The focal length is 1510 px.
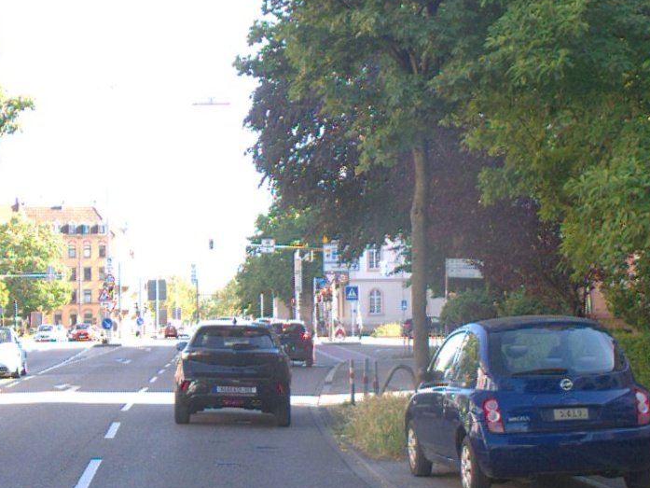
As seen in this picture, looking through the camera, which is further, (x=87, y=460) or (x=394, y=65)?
(x=394, y=65)

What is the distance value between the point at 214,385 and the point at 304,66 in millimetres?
5120

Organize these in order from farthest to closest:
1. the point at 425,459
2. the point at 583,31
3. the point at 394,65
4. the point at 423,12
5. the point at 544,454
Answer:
the point at 423,12 > the point at 394,65 > the point at 583,31 > the point at 425,459 > the point at 544,454

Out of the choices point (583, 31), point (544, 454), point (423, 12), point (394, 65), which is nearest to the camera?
point (544, 454)

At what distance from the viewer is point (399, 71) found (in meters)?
18.4

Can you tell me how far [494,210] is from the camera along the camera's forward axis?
26.5 metres

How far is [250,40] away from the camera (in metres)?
21.3

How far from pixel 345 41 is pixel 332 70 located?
1.03m

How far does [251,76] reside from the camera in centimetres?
2129

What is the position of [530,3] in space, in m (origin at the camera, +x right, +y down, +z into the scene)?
(2.30, -2.57, 17.31)

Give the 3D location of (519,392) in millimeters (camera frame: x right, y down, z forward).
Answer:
(1639, 1195, 12801)

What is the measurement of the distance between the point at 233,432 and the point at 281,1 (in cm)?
639

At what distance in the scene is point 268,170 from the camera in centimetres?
5010

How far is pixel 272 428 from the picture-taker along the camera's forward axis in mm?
22138

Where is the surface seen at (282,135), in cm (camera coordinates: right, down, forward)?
(-140, -333, 4912)

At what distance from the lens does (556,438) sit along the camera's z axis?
41.4 ft

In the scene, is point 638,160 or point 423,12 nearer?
point 638,160

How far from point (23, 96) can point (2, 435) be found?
88.2 feet

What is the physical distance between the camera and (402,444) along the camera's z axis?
693 inches

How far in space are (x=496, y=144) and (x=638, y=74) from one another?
5.51 meters

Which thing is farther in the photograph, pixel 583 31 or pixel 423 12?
pixel 423 12

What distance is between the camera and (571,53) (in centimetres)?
1927

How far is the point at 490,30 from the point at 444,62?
1065 mm
